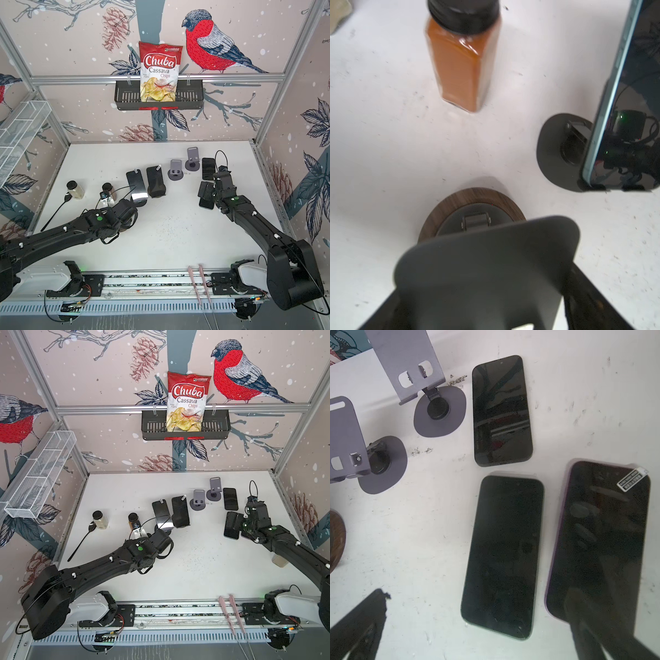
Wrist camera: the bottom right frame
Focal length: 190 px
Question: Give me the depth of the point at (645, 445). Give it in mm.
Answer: The point at (645, 445) appears at a camera distance of 212 millimetres.

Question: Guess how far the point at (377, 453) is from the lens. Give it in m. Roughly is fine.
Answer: In camera coordinates, the point at (377, 453) has a depth of 0.25 metres.

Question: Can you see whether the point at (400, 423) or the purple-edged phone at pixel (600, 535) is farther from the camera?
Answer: In terms of distance to the camera, between the point at (400, 423) and the purple-edged phone at pixel (600, 535) the larger belongs to the point at (400, 423).

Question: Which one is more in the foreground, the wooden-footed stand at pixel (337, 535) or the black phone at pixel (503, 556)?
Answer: Comparing how far the wooden-footed stand at pixel (337, 535) and the black phone at pixel (503, 556) are from the camera, the nearer is the black phone.

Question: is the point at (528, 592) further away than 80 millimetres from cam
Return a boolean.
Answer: true

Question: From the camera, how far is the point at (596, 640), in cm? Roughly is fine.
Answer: Along the camera's viewing axis, the point at (596, 640) is 8 centimetres out.

